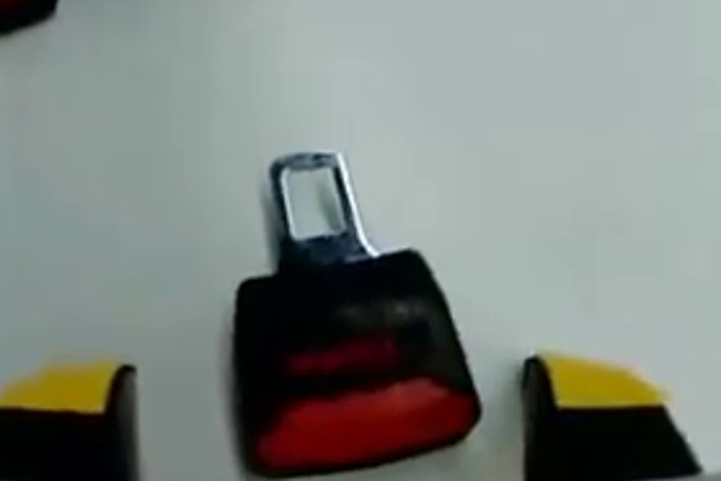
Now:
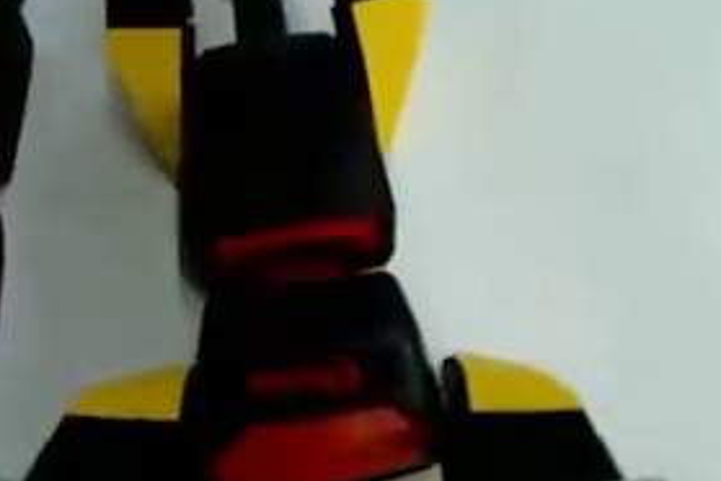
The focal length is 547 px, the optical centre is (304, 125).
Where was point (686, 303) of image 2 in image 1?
out of view
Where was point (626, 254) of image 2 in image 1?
out of view
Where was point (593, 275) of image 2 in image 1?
out of view
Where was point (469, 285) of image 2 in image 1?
out of view
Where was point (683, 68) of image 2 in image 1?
out of view
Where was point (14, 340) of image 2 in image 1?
[65, 15]
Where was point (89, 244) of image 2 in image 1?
out of view
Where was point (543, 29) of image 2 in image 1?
out of view
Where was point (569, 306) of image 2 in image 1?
out of view
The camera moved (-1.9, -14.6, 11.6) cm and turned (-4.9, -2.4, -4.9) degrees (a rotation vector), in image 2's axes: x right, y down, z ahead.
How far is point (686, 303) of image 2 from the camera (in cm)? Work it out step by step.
Same point in image 1: out of view, so can't triangulate
Depth ≈ 12.6 cm
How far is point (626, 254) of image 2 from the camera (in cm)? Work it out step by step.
Same point in image 1: out of view, so can't triangulate
Depth ≈ 13.8 cm
